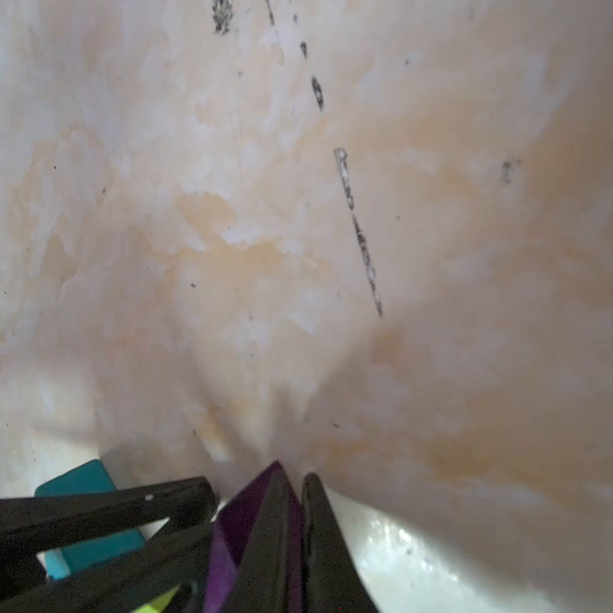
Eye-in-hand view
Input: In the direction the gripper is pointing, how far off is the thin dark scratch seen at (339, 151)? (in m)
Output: 0.035 m.
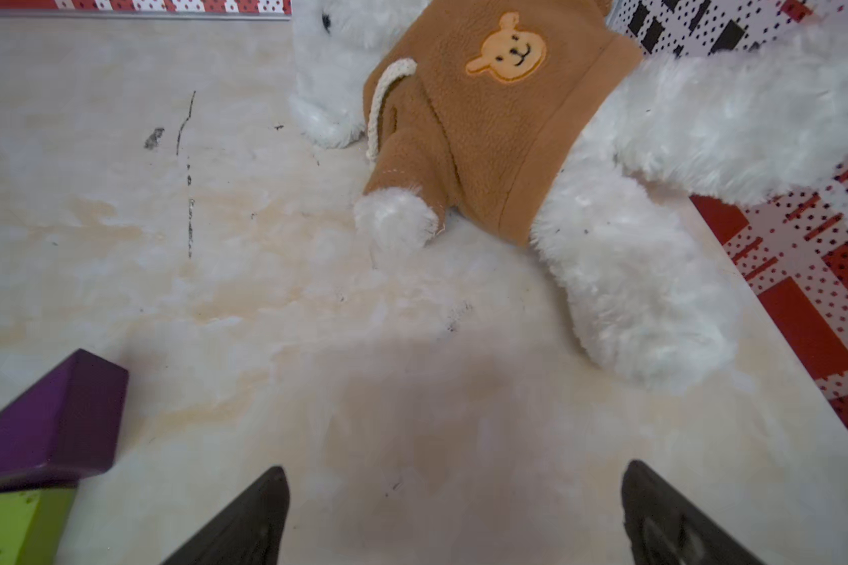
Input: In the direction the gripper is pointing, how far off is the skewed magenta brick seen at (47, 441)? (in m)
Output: 0.020 m.
